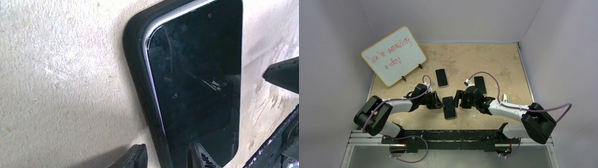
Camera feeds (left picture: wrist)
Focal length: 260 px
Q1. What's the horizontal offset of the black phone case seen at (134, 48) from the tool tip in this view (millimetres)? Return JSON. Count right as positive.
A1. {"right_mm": -14}

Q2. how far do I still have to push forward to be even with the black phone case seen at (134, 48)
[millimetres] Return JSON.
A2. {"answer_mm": 18}

